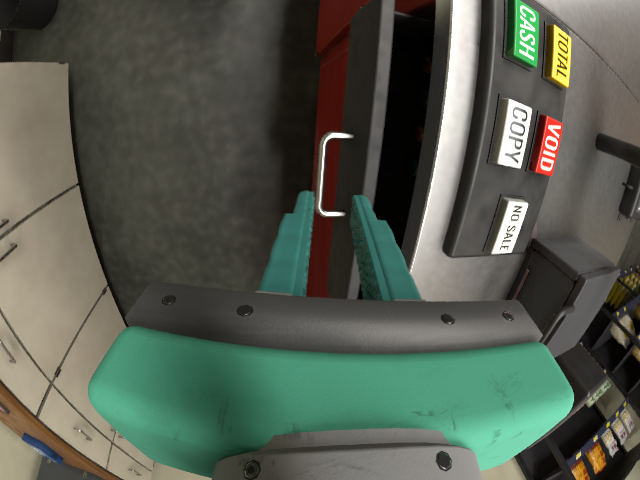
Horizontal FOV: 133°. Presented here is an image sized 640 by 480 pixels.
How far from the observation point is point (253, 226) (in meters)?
1.176

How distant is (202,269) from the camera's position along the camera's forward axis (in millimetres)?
1237

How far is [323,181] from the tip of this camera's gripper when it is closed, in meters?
0.129

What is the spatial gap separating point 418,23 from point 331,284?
387mm

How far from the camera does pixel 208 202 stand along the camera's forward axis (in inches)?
42.91

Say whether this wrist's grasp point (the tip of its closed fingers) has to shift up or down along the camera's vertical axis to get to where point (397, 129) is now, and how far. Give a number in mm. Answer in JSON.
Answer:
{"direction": "up", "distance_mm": 129}

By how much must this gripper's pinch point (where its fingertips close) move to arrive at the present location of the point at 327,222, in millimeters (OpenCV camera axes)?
(11, -24, 551)

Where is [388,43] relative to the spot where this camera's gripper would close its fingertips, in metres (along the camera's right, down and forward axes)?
(0.056, -0.163, 0.004)

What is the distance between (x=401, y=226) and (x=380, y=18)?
1.006 ft

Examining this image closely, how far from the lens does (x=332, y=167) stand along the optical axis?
26.87 inches

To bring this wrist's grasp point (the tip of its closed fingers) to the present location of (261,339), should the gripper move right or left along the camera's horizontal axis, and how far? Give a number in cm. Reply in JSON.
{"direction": "left", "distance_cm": 2.4}

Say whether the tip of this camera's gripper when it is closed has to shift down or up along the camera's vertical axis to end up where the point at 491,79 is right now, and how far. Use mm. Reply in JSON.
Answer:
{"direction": "up", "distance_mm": 112}

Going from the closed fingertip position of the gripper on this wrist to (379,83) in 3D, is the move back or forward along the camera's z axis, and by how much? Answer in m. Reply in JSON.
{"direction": "forward", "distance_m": 0.023}

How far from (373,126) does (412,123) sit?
0.138 meters

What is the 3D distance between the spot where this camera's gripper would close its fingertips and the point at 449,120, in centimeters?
13.2

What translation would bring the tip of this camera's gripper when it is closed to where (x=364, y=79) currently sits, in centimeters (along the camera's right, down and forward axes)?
(3.8, -14.5, 4.8)

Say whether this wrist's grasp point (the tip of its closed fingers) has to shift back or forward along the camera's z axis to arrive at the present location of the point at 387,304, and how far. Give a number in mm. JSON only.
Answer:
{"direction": "back", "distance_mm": 128}

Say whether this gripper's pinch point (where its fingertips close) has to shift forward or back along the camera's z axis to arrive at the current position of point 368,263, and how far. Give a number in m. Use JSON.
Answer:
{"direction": "back", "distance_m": 0.081}

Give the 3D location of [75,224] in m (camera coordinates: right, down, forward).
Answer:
(-1.017, -0.064, 0.829)

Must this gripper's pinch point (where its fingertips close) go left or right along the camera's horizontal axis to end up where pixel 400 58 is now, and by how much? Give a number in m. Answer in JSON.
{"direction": "right", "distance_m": 0.098}
